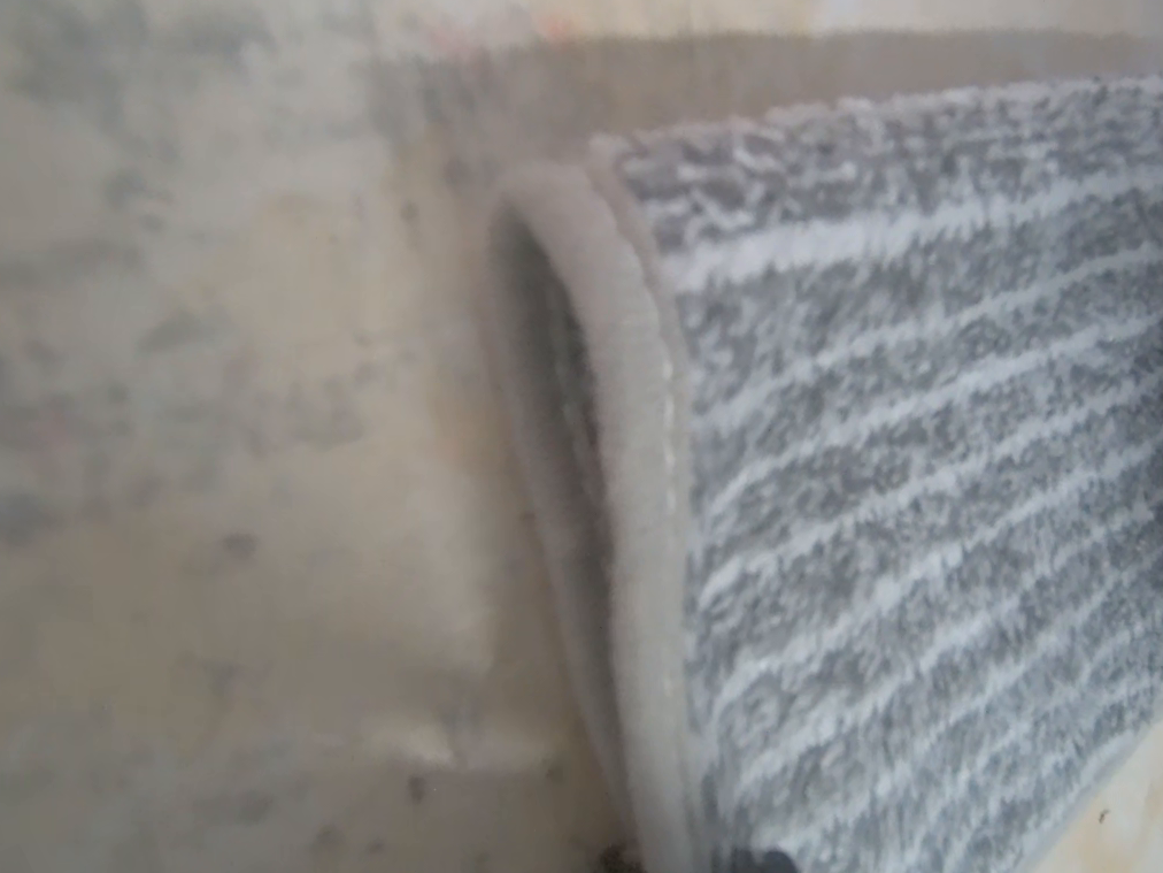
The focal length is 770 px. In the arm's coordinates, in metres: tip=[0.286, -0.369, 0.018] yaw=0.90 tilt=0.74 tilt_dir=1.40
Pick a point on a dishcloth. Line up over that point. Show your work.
Dishcloth: pixel (975, 442)
Spot straight below the gripper: (656, 843)
Offset right in the image: about 0.039 m
Offset up in the image: about 0.045 m
Image right, in the arm's axes = (cos(yaw), sin(yaw)) = (cos(0.90), sin(0.90)) = (0.622, 0.783)
Image up, in the arm's axes = (-sin(yaw), cos(yaw)) = (-0.783, 0.622)
Move = offset right * image right + offset up * image up = 0.039 * (0.622, 0.783) + 0.045 * (-0.783, 0.622) = (-0.011, 0.059) m
New position = tip + move = (0.286, -0.369) + (-0.011, 0.059) = (0.275, -0.310) m
Length of the move = sqrt((-0.011)^2 + 0.059^2) = 0.060 m
Lined up already (within 0.02 m)? 0.060 >= 0.02, so no
